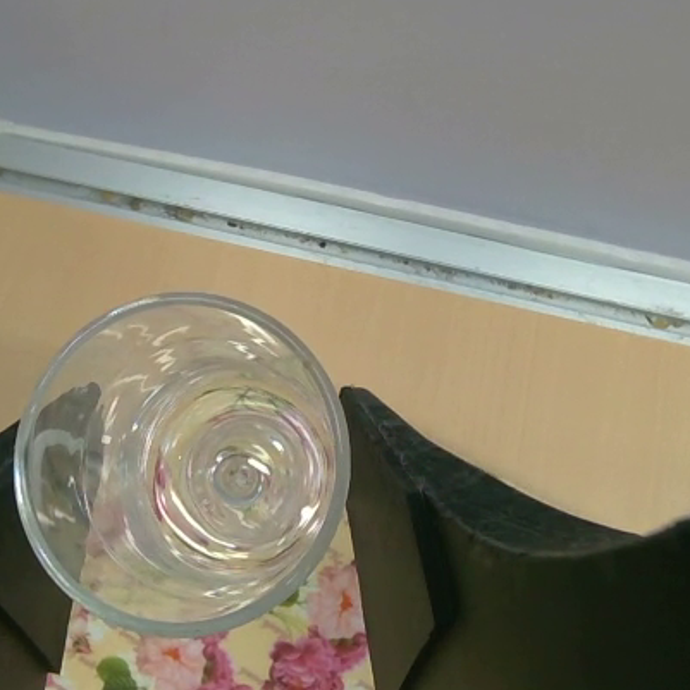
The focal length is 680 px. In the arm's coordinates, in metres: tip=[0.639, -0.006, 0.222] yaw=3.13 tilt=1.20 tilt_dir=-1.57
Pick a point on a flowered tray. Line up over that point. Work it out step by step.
Flowered tray: at (288, 668)
Where the gripper would land: (219, 397)
Gap right in the image ≈ 0.016 m
Gap up in the image ≈ -0.086 m
Image right, in the arm's axes = (cos(yaw), sin(yaw)) = (cos(3.13), sin(3.13)) = (-1.000, 0.012)
Image up, in the arm's axes = (-sin(yaw), cos(yaw)) = (-0.012, -1.000)
Move = gap right * image right + gap up * image up = 0.016 * (-1.000, 0.012) + (-0.086) * (-0.012, -1.000) = (-0.015, 0.086) m
Goal = tip + move = (0.639, -0.006) + (-0.015, 0.086) = (0.624, 0.080) m
Distance to move = sqrt((-0.015)^2 + 0.086^2) = 0.087 m
Lined up before the move (within 0.02 m)? 0.087 >= 0.02, so no
